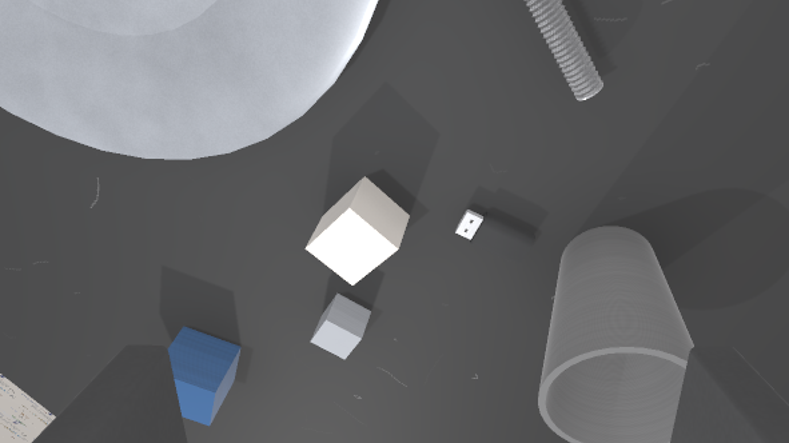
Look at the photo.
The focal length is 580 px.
<question>To center the bolt at (558, 31) on the gripper's axis, what sideways and vertical motion is required? Report lengths in meters.</question>
<answer>0.05 to the right, 0.05 up</answer>
<question>What left-right shift would put the TCP in line with the block at (358, 232)? Report lengths in meters.</question>
<answer>0.03 to the left</answer>
<question>how much to nudge the hand left or right for the block at (341, 326)
Report lengths in meters.</question>
<answer>0.05 to the left</answer>
<question>Pick whichever of the cube at (202, 372) and the cup at (613, 318) is closer to the fingertips.</question>
<answer>cup</answer>
<question>What planar nudge makes the fingers point straight at pixel (733, 12)? Report lengths in meters.</question>
<answer>0.11 to the right, 0.06 up</answer>
<question>So how far away from us is the block at (358, 232) in this picture? Report lengths in meters. Number only.</question>
<answer>0.27</answer>
<question>Hey, is pixel (777, 218) within 0.1 m of your fingertips right now?</question>
<answer>No</answer>
<question>Advance the TCP 0.37 m along its approach direction: would it remain short of the bolt at (558, 31)?</question>
<answer>No</answer>
